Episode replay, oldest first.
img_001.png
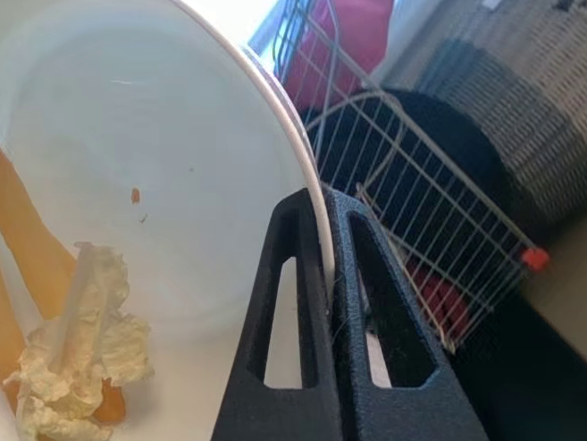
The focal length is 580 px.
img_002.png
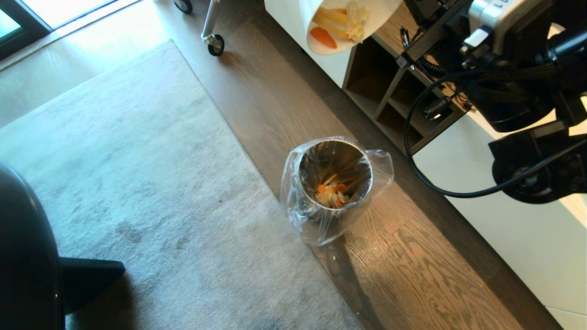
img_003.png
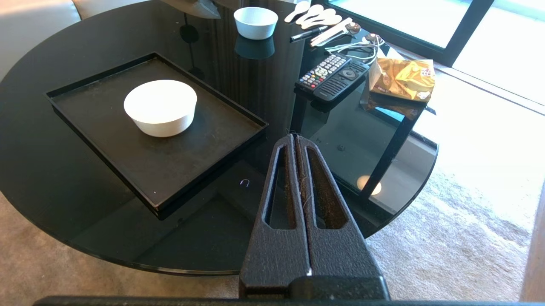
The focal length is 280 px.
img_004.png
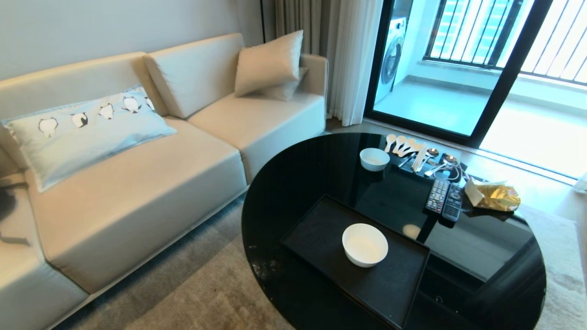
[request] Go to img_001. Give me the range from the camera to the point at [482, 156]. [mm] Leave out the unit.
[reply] 886
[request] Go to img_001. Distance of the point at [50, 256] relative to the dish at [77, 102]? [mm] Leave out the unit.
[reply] 45
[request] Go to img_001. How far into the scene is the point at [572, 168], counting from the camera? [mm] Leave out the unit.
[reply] 916
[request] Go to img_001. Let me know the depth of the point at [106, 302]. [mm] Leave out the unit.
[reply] 161
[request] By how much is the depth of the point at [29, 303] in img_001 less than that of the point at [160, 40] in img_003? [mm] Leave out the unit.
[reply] 550
